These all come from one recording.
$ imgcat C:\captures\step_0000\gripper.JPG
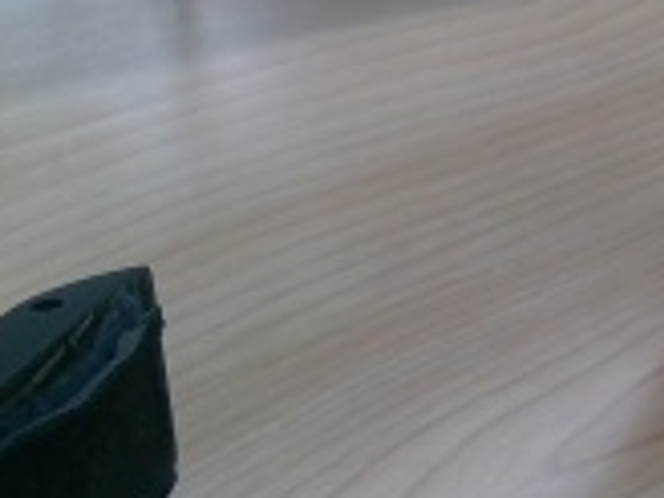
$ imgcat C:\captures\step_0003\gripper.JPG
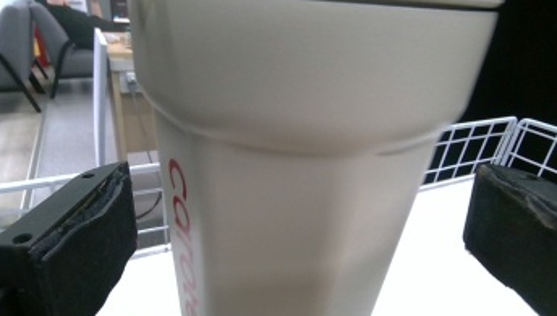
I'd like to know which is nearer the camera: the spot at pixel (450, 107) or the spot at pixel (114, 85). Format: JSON {"answer": "spot at pixel (450, 107)"}
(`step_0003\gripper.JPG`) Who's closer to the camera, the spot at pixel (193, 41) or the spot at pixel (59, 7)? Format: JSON {"answer": "spot at pixel (193, 41)"}
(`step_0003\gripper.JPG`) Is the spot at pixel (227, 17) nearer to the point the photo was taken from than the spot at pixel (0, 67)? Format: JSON {"answer": true}
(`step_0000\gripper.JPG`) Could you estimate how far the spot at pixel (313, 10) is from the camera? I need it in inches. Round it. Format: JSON {"answer_in": 10}
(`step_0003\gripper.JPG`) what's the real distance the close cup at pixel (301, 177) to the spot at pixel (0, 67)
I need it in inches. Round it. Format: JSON {"answer_in": 128}
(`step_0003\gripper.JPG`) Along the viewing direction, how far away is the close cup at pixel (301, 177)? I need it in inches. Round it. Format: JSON {"answer_in": 3}
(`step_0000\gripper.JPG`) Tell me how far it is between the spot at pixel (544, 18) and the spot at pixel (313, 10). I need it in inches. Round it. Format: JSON {"answer_in": 3}
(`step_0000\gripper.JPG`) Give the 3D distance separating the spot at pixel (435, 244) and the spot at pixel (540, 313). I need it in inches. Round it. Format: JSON {"answer_in": 1}
